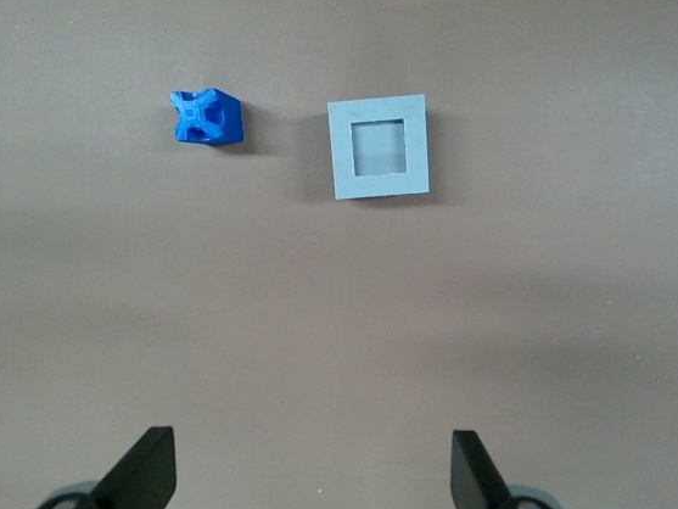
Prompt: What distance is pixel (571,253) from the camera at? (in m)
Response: 0.527m

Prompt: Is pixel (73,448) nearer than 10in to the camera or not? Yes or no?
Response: no

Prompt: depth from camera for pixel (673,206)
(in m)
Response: 0.510m

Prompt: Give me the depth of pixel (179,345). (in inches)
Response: 22.7in

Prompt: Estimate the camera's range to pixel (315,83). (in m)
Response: 0.516m

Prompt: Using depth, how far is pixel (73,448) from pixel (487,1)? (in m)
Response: 0.733m

